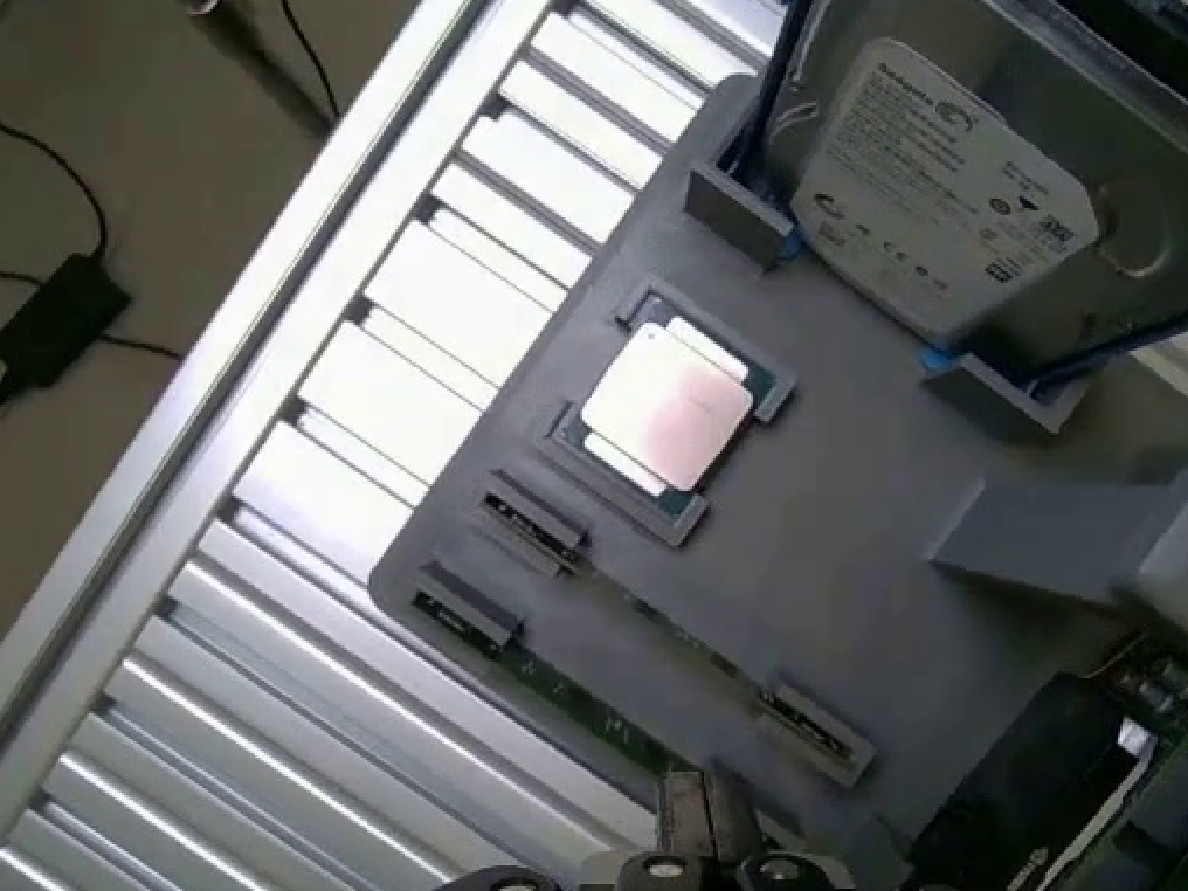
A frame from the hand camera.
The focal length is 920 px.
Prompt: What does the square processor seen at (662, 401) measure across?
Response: 4.3 cm

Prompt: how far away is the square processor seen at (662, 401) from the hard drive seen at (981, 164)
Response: 11.8 cm

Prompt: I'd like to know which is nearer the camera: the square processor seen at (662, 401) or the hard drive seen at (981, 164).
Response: the hard drive

